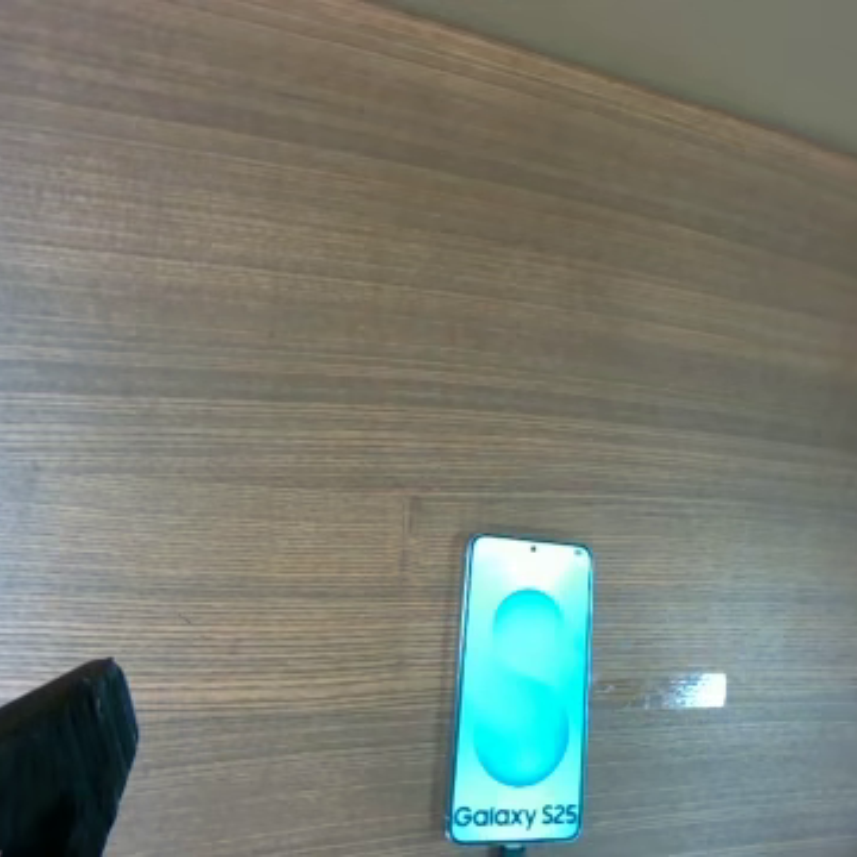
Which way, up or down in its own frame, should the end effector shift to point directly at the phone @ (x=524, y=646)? down
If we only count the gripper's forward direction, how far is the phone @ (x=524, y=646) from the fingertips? 22.9 cm
